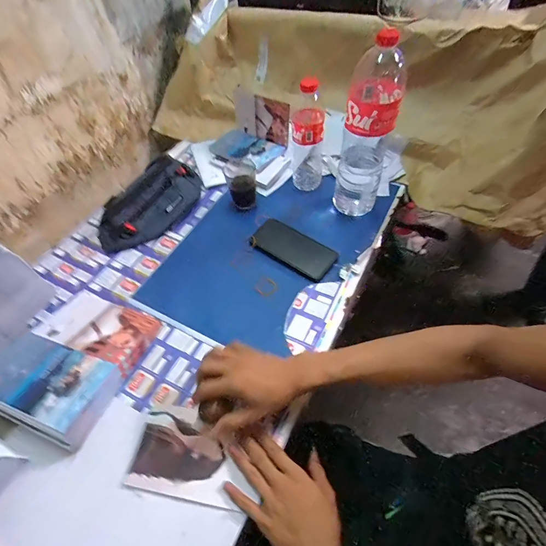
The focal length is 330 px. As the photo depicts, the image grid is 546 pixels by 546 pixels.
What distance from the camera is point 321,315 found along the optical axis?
0.56 meters

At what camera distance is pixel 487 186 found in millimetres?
654

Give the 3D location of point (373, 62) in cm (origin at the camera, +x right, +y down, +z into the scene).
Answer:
(15.2, -31.9, 49.5)

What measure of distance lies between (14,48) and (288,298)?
66.2cm

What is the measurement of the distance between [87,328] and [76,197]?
390 millimetres

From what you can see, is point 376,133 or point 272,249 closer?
point 376,133

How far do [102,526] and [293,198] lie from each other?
0.63m

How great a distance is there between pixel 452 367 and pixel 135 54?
3.123ft

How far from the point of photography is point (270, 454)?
428 millimetres

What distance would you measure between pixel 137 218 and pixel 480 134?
0.73 m

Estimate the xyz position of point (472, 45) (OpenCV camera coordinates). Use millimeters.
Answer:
(365, -417, 598)

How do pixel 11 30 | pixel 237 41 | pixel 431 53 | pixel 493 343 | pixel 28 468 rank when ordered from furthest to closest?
1. pixel 237 41
2. pixel 431 53
3. pixel 11 30
4. pixel 28 468
5. pixel 493 343

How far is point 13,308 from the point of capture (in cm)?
55.6

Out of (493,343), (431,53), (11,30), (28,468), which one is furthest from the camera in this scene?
(431,53)

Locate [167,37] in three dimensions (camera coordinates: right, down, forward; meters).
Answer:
(-0.282, -0.631, 0.877)

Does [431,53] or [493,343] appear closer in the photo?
[493,343]

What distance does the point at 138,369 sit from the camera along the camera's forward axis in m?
0.52

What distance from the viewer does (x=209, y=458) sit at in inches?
17.22

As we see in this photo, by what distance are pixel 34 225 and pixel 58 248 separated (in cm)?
8.7

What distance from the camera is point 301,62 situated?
866mm

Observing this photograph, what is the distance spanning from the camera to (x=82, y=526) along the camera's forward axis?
0.40 m

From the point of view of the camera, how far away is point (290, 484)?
1.314 feet

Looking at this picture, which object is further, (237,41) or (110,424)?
(237,41)
